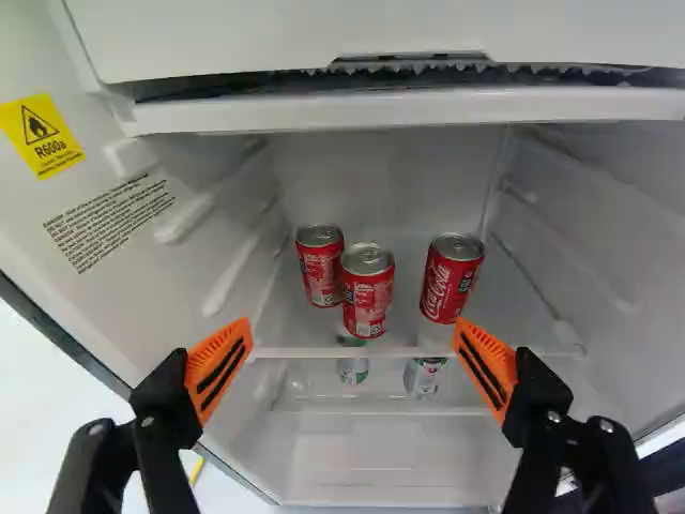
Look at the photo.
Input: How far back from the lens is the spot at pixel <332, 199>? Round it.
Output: The distance between the lens and the spot at pixel <332, 199> is 46 centimetres.
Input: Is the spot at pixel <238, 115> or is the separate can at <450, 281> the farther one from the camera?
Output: Measured from the camera, the farther of the spot at pixel <238, 115> and the separate can at <450, 281> is the separate can at <450, 281>.
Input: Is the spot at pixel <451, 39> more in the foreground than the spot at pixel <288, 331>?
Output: Yes.
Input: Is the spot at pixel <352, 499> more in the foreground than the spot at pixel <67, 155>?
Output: No.
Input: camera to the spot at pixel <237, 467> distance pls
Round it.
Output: In camera coordinates, the spot at pixel <237, 467> has a depth of 32 centimetres.
